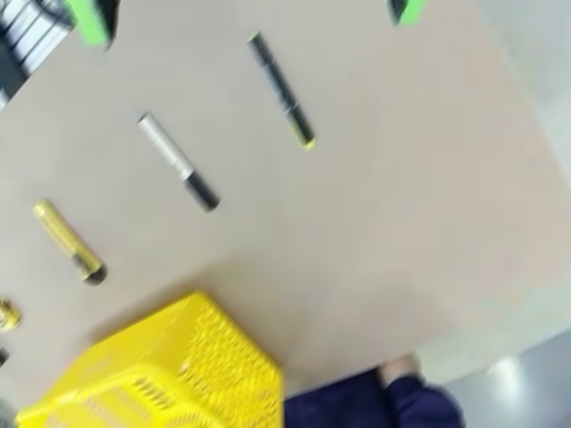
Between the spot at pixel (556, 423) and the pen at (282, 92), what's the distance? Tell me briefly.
approx 2.273 meters
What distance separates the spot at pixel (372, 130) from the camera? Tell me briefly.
0.510 meters.
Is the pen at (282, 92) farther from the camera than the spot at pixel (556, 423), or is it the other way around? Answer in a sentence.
My answer is the spot at pixel (556, 423).
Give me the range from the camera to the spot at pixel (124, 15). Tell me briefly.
Estimated at 0.490 meters.
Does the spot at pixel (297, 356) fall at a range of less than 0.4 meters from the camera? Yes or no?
no
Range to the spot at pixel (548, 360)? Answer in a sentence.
I'd say 1.769 meters.
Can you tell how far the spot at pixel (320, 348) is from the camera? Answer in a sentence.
That's 0.679 meters.
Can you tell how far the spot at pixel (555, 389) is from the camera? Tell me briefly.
1.850 meters or so.
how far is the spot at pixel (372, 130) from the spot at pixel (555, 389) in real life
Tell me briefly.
1.930 meters
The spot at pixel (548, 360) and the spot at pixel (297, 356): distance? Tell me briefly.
Looks like 1.560 meters.
